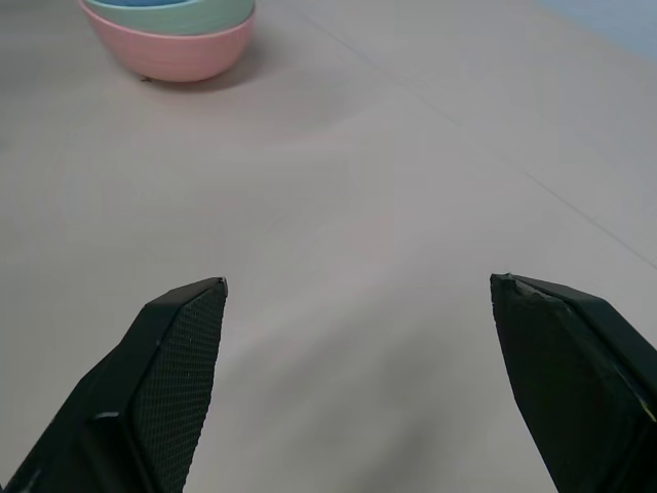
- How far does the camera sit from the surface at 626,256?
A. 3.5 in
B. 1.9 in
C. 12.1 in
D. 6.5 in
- C
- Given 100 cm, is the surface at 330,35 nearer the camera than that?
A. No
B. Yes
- B
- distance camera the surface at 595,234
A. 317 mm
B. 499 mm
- A
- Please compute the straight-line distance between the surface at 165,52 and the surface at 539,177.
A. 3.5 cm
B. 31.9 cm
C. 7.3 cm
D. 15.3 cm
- B
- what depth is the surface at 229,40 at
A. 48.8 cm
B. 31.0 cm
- B
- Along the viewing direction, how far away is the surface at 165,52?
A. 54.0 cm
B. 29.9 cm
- B
